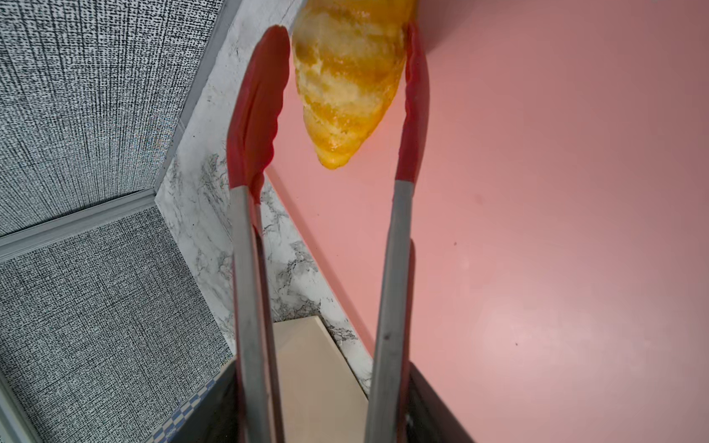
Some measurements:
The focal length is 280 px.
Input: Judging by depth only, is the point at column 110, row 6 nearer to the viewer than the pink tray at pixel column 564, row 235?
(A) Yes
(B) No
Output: (B) No
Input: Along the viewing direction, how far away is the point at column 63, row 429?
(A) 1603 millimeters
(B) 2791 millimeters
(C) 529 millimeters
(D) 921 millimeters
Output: (C) 529 millimeters
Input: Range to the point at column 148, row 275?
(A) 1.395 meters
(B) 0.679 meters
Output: (B) 0.679 meters
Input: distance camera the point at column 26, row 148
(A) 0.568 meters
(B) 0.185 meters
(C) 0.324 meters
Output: (C) 0.324 meters
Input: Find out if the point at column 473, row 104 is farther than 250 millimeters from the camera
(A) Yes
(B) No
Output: (B) No
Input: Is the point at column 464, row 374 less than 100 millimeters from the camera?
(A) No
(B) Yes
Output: (A) No
